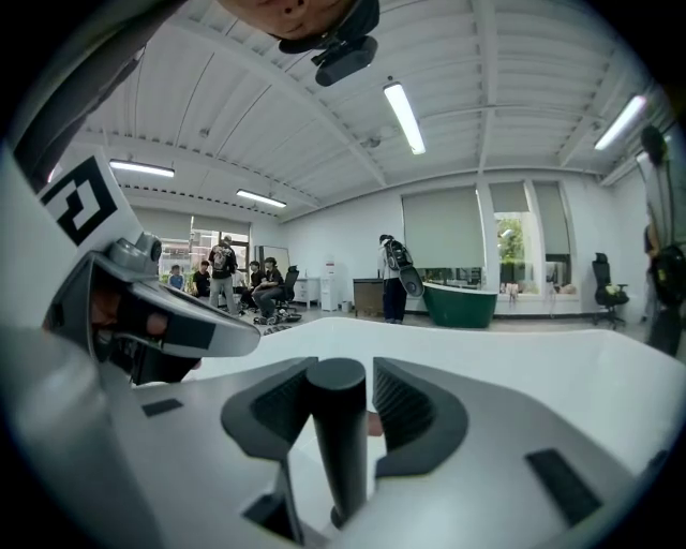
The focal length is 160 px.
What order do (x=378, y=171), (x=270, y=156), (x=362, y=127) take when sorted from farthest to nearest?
(x=378, y=171) → (x=270, y=156) → (x=362, y=127)

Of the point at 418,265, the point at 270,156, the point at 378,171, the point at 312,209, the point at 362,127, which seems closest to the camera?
the point at 362,127

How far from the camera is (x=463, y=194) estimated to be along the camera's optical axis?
8.397 ft

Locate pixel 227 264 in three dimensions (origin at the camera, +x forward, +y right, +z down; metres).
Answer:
(2.610, -2.166, -0.244)

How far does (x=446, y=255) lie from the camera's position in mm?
2865

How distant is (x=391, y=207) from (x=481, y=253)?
2.066m

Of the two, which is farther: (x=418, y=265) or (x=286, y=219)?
(x=286, y=219)

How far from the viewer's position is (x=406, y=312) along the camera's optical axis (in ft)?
10.288

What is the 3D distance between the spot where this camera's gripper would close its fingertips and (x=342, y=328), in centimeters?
75.2

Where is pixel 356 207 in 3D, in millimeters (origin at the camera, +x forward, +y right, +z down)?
(3779, 282, -1720)

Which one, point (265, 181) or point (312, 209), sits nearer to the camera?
point (265, 181)

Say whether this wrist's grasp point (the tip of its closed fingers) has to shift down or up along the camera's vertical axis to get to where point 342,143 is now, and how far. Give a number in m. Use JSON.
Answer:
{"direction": "up", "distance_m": 2.169}

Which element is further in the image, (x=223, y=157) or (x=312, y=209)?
(x=312, y=209)

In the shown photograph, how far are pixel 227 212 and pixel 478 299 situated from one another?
5.863m

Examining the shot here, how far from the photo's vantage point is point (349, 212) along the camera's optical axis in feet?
12.720

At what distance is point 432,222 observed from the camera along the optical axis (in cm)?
294.9

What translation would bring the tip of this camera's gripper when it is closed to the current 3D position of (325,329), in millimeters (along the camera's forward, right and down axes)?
(719, -96, 222)

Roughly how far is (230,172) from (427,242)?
13.042ft

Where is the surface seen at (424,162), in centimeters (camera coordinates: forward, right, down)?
(248.1, 150.2, -216.1)

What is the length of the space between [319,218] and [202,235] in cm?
329.9

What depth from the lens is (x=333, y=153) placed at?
237.0cm

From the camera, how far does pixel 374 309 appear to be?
9.806ft

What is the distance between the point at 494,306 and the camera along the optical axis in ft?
6.139

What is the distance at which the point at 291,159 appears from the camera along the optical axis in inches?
95.29

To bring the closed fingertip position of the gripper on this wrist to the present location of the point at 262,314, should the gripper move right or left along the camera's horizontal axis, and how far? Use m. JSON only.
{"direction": "left", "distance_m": 1.702}

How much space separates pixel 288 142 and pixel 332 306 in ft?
10.797

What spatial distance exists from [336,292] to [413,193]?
2.800 meters
